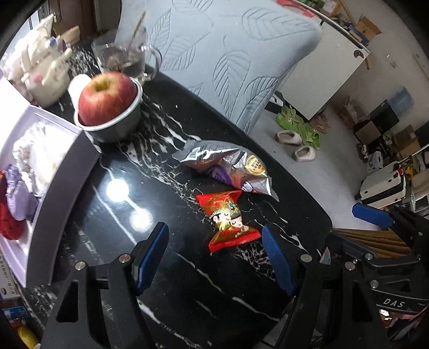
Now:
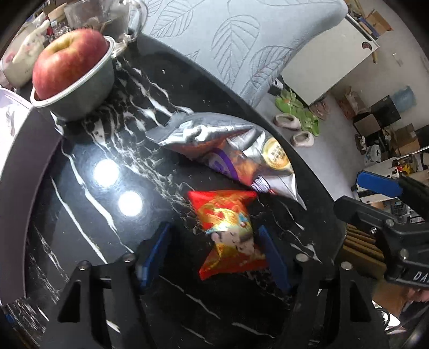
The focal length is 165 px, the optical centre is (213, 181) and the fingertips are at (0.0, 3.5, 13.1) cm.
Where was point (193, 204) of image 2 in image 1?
[201, 203]
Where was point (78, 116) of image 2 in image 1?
[114, 140]
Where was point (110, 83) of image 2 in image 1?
[138, 116]
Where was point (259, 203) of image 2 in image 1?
[249, 202]
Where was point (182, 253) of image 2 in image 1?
[194, 237]
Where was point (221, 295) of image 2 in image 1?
[223, 271]
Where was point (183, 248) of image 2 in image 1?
[195, 234]
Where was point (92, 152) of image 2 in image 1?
[127, 167]
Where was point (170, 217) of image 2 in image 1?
[187, 211]
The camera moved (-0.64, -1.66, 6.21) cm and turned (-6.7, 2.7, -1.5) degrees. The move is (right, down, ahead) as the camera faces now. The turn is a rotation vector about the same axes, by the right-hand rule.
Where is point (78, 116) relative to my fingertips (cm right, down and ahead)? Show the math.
Match in image 1: (114, 140)
Lens distortion: too large to triangulate
Depth by eye ≈ 11.3 cm
Right of the camera ≈ -13.4 cm
Down from the camera ≈ -6.4 cm
Offset = (right, down, depth) - fingertips = (-13.4, -6.4, 11.3) - (0.0, 3.5, 13.1) = (-13.4, -9.9, -1.8) cm
Between the fingers? no
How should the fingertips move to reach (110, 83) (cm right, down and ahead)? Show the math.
Match in image 1: (138, 116)
Lens distortion: too large to triangulate
Depth by eye ≈ 11.8 cm
Right of the camera ≈ -10.3 cm
Down from the camera ≈ -9.7 cm
Offset = (right, down, depth) - fingertips = (-10.3, -9.7, 11.8) - (0.0, 3.5, 13.1) = (-10.3, -13.2, -1.3) cm
Between the fingers? no
